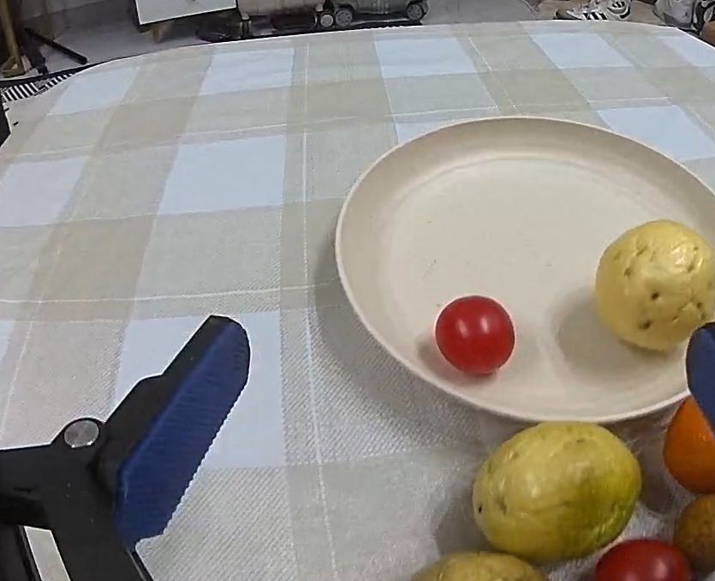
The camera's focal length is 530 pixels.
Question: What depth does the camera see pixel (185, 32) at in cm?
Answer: Approximately 191.6 cm

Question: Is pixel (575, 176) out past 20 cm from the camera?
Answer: Yes

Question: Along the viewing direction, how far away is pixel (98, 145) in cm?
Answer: Approximately 41.1 cm

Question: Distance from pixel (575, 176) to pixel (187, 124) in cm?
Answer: Approximately 31.8 cm

